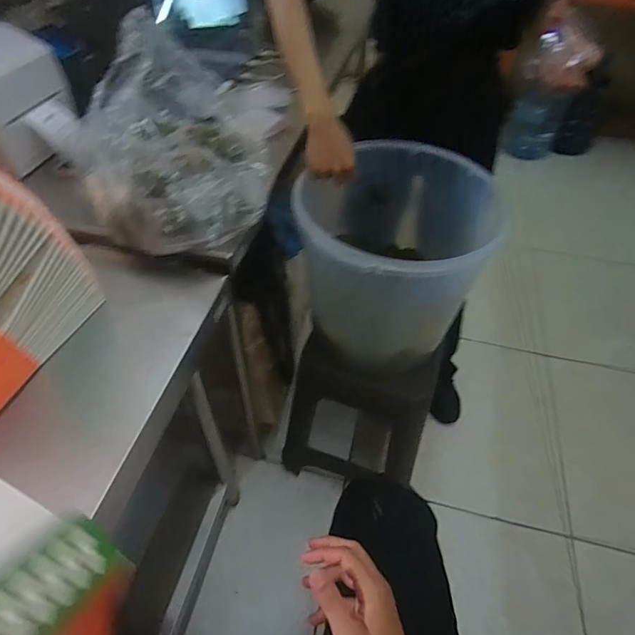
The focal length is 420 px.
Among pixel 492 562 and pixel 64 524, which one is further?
pixel 492 562

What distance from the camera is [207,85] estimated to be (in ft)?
2.313

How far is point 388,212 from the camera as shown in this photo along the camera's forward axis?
873mm

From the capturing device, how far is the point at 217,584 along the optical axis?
1.041m

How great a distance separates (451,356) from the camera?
1338mm

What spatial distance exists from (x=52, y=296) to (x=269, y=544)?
0.879m

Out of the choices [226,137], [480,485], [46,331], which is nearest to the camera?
[46,331]

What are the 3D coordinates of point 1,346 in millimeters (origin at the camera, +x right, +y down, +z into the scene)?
(-313, 28, 419)

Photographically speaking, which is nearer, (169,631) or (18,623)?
(18,623)

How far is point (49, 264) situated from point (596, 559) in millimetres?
1412

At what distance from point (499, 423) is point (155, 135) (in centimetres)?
118.9

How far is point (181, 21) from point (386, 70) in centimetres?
67.8

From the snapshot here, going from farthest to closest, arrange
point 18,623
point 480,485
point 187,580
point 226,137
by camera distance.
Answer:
point 480,485, point 187,580, point 226,137, point 18,623

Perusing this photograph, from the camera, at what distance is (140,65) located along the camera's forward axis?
594 millimetres

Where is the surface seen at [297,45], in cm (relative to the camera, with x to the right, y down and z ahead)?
(-3.1, -42.6, 65.5)

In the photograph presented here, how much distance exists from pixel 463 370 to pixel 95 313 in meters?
1.087

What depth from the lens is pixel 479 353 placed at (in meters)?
1.294

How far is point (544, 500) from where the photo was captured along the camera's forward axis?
46.79 inches

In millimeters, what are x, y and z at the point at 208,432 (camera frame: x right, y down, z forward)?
(-211, 223, 818)

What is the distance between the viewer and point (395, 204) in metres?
0.878

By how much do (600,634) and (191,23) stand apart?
1797mm

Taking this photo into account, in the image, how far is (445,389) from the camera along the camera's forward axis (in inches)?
51.19

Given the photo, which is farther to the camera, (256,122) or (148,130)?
(256,122)
